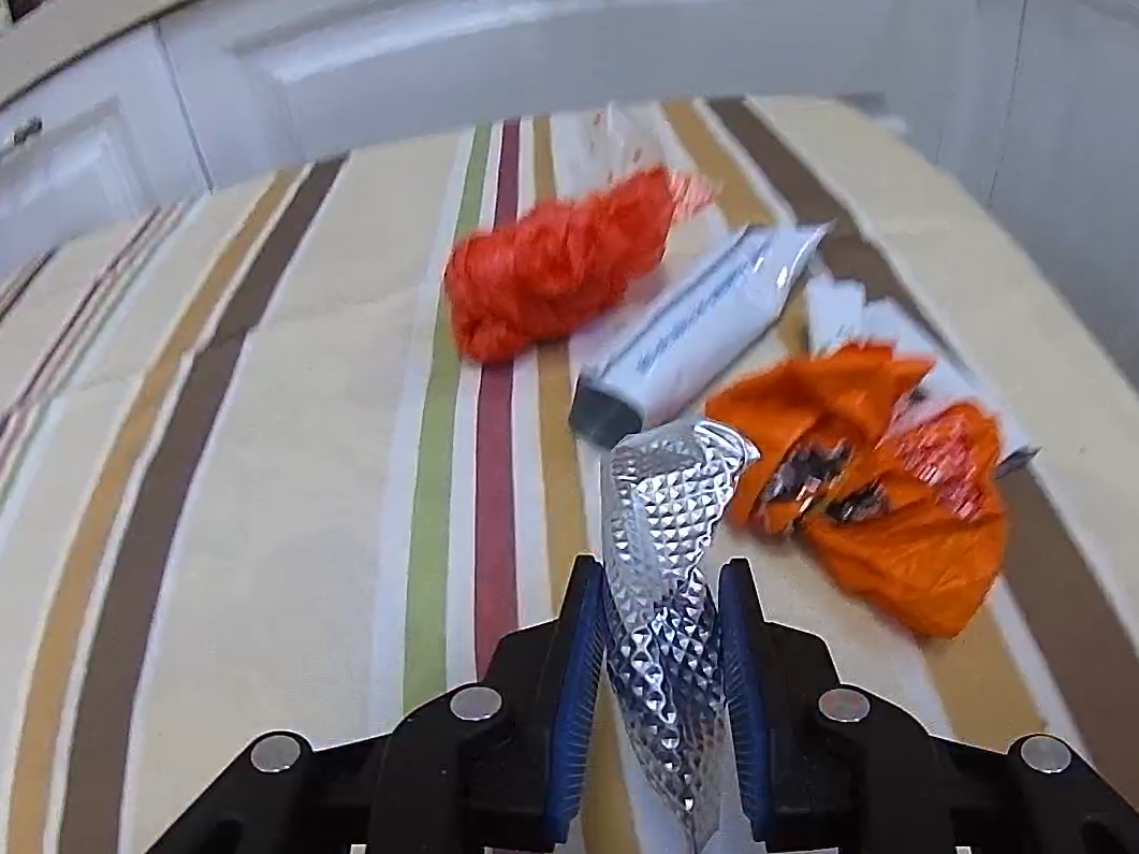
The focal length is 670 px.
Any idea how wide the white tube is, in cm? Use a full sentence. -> The true width of the white tube is 3.3 centimeters.
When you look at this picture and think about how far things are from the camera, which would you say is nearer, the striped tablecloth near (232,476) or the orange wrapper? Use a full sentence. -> Looking at the striped tablecloth and the orange wrapper, what sits nearer the lens is the orange wrapper.
